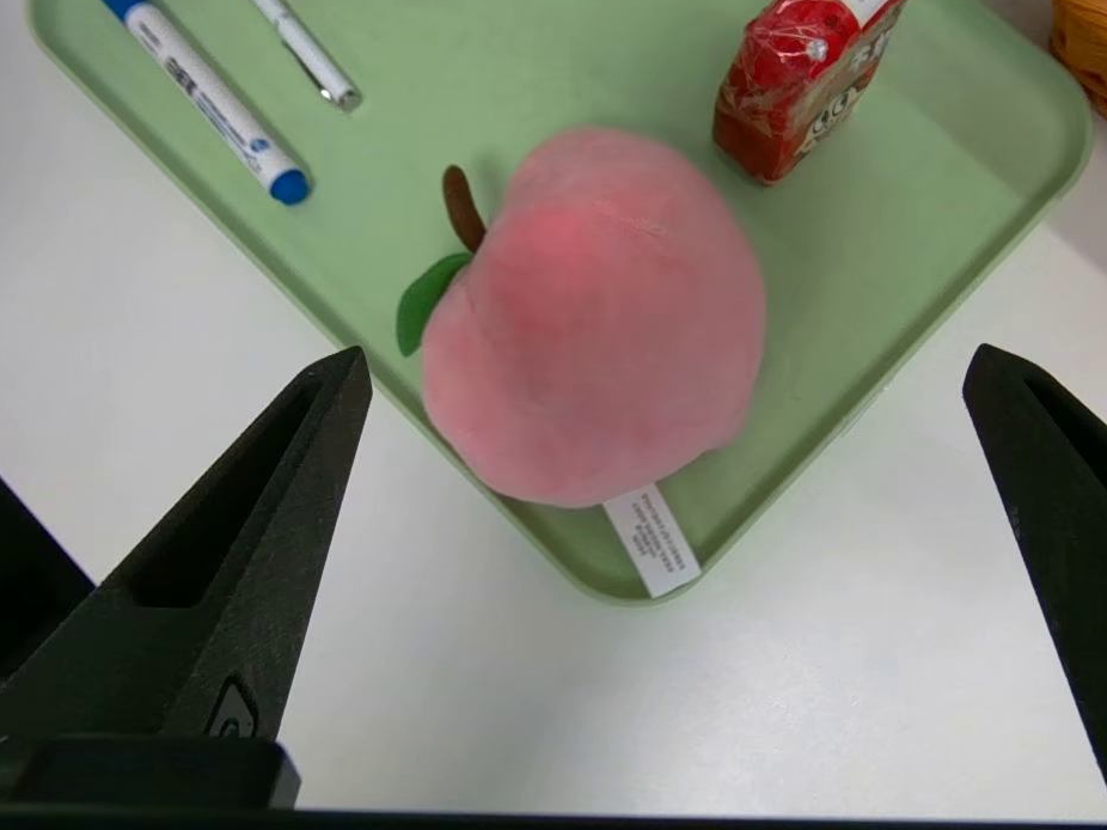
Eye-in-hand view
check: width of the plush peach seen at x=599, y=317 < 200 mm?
yes
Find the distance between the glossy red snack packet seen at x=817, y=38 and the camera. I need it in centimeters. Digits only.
21.1
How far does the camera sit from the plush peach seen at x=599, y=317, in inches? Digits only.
8.4
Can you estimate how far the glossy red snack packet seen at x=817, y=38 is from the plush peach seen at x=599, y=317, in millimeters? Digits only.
97
